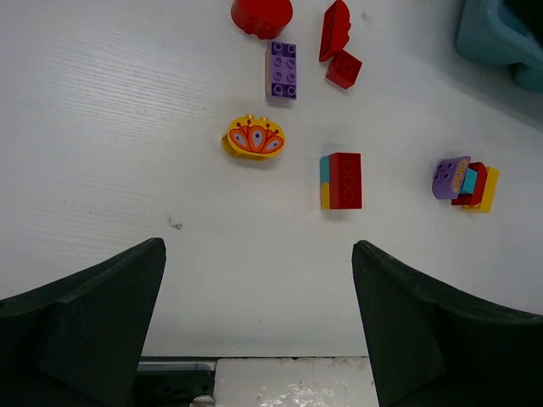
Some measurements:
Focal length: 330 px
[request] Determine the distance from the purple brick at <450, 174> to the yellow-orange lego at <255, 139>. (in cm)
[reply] About 27.3 centimeters, straight-line.
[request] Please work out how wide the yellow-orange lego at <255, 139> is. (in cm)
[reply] That'd be about 4.1 centimeters.
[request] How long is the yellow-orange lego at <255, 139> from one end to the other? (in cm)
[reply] Somewhere around 6.2 centimeters.
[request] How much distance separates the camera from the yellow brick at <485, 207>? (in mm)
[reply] Approximately 455 millimeters.
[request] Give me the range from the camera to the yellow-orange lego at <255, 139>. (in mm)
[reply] Around 343 millimeters.
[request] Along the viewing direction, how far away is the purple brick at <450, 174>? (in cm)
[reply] Roughly 43.8 centimeters.
